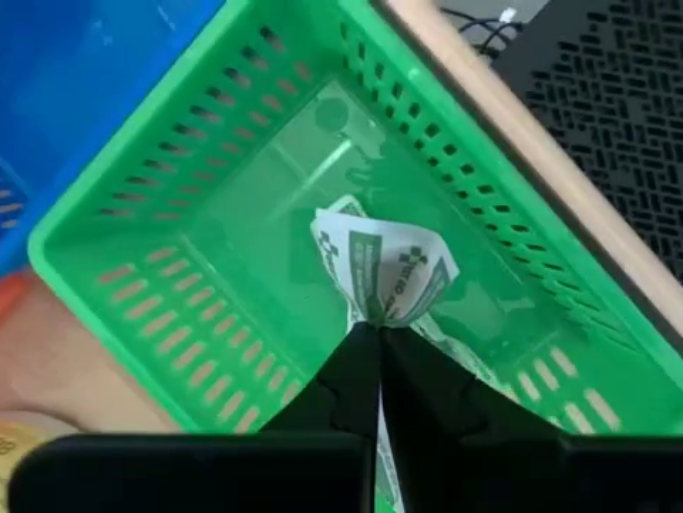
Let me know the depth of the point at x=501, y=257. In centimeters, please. 16.2
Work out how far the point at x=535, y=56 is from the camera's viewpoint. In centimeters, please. 39.8
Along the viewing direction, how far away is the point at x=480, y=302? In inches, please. 6.5
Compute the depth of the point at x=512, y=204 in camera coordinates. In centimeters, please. 11.2
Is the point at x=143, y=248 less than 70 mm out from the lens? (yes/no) no
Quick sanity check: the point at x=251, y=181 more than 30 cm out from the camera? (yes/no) no
